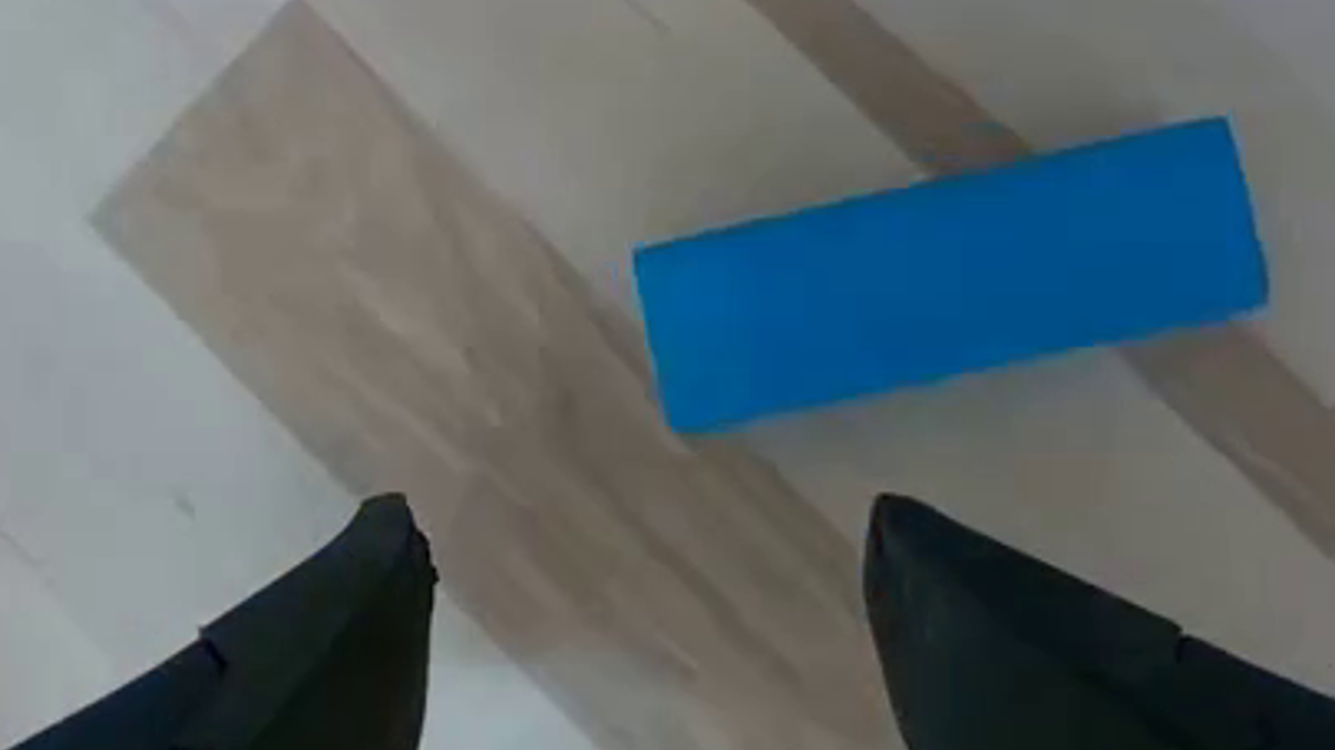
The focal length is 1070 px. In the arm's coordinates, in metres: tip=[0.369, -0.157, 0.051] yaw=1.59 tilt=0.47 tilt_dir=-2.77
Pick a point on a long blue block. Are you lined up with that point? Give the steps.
Long blue block: at (950, 279)
Going straight down, the gripper lands at: (672, 533)
Gap right in the image: about 0.036 m
Gap up in the image: about 0.032 m
Image right, in the arm's axes = (cos(yaw), sin(yaw)) = (cos(1.59), sin(1.59)) = (-0.019, 1.000)
Image up, in the arm's axes = (-sin(yaw), cos(yaw)) = (-1.000, -0.019)
Move = gap right * image right + gap up * image up = 0.036 * (-0.019, 1.000) + 0.032 * (-1.000, -0.019) = (-0.033, 0.035) m
New position = tip + move = (0.369, -0.157) + (-0.033, 0.035) = (0.336, -0.122) m
Distance to move = sqrt((-0.033)^2 + 0.035^2) = 0.048 m
Lined up (within 0.02 m)? 0.048 >= 0.02, so no
